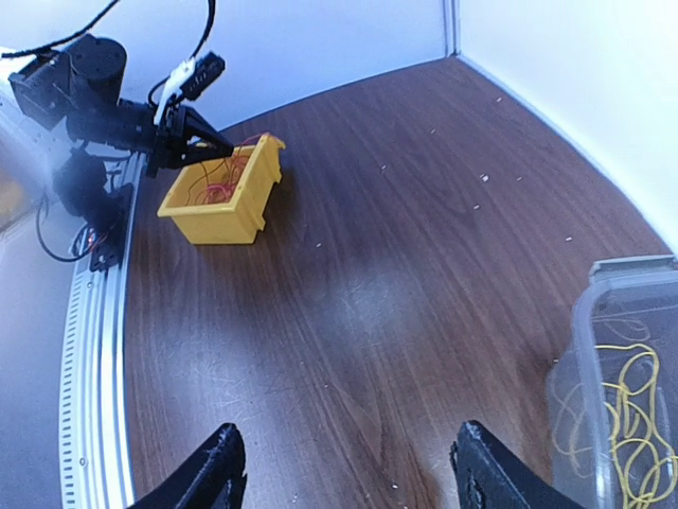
I'd like to know the distance between pixel (116, 330) and pixel (172, 294). (in m) No need to be exact. Format: JSON
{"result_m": 0.10}

Does pixel (172, 294) fall at a range of less than 0.65 m from the camera? Format: JSON
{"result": true}

How far is pixel (517, 102) from me, looking through this camera in m? No need to be exact. Format: JSON
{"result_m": 0.54}

Is the distance from the camera to pixel (302, 127) smaller than the distance from the camera to pixel (91, 154)? Format: JSON
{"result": false}

What is the distance between the camera and pixel (344, 53) in m? No need to be exact. Format: JSON
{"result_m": 0.67}

Work out how far pixel (264, 262) is from the camera's viewpoint. (in m) No need to be exact. Format: JSON
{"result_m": 0.43}

